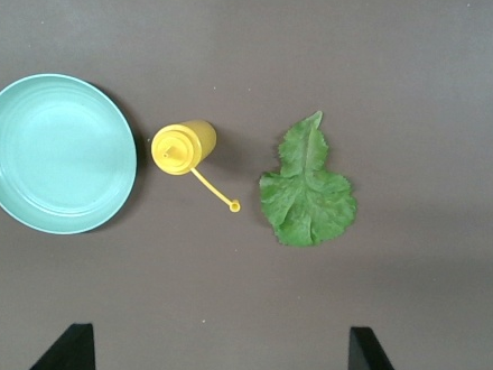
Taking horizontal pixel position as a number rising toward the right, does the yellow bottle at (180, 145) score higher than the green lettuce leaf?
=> no
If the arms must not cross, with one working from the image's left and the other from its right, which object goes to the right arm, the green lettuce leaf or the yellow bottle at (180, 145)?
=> the green lettuce leaf
